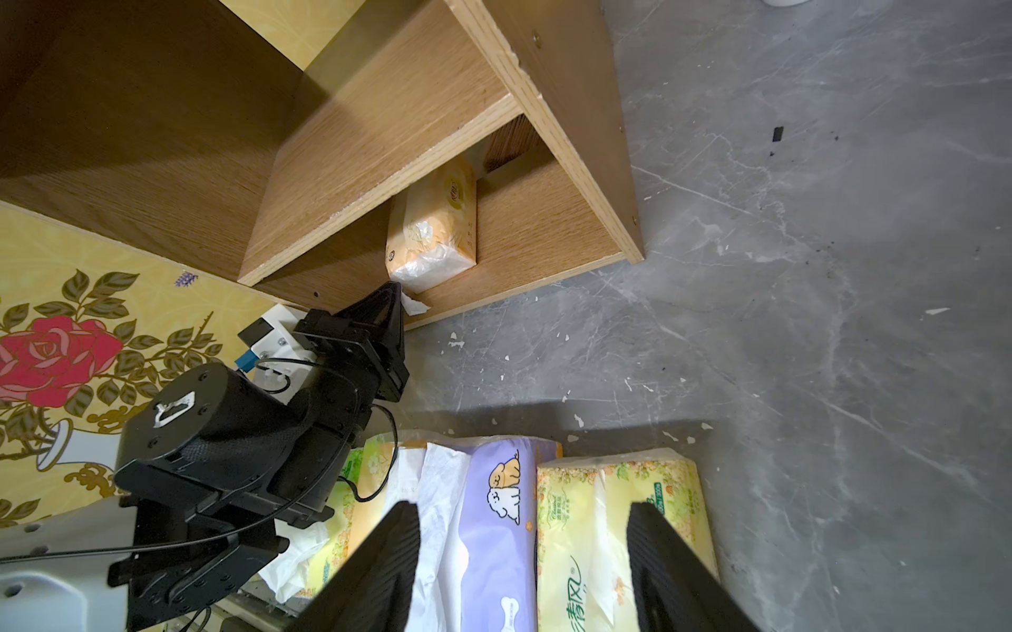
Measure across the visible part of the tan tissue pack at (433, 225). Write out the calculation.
Physical span ≈ 9.2 cm
Edges: (389, 225), (475, 225)
Apparent span = 475 - 389 = 86 px
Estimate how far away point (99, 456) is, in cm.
52.6
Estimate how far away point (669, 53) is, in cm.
33.5
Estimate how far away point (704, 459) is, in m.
0.227
